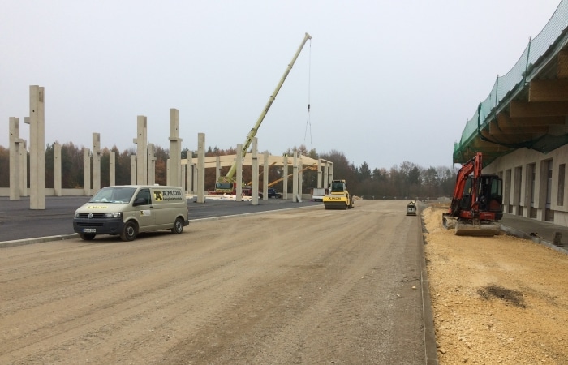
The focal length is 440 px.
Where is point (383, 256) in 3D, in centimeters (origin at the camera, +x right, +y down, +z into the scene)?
(268, 200, 1175)

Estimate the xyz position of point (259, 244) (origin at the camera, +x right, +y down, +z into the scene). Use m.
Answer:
(-0.79, 1.98, 13.88)

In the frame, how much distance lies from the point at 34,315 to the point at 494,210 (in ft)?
58.0

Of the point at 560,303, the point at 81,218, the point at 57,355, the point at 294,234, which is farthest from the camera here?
the point at 294,234

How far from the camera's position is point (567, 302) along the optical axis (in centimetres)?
703

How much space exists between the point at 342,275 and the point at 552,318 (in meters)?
3.88

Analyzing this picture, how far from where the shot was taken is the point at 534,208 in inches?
976

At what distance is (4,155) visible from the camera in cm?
7719

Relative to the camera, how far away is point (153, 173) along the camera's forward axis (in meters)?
49.2

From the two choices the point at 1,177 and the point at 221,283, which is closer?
the point at 221,283

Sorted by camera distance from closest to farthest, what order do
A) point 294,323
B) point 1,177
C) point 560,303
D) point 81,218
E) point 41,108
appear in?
point 294,323, point 560,303, point 81,218, point 41,108, point 1,177

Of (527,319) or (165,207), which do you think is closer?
(527,319)

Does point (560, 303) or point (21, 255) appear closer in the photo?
point (560, 303)

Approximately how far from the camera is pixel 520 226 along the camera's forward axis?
64.6ft

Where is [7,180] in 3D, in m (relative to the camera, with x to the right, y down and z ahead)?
(-44.31, -0.33, 69.88)

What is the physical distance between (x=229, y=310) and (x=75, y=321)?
2016 millimetres

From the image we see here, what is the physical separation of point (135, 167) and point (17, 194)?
39.7ft

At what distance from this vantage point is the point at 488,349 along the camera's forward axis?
477cm

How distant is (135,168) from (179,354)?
4488cm

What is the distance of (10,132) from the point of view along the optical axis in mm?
37531

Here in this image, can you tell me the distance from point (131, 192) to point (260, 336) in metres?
11.2

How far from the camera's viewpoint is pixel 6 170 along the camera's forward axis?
234 ft

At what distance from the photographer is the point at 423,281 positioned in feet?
27.0
